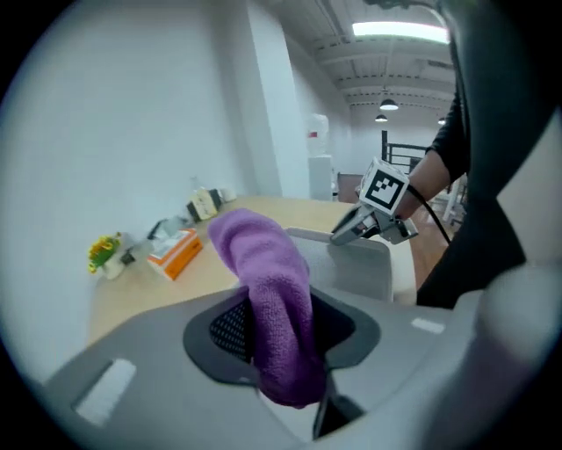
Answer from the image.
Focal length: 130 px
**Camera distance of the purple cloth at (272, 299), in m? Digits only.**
0.081

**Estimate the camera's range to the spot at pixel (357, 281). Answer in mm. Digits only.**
207

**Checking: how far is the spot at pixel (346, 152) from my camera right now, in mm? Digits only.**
3717

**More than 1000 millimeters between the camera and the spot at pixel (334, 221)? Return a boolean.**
False

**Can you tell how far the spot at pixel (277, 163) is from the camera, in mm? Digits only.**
957

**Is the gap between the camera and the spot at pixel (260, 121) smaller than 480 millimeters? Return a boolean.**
False

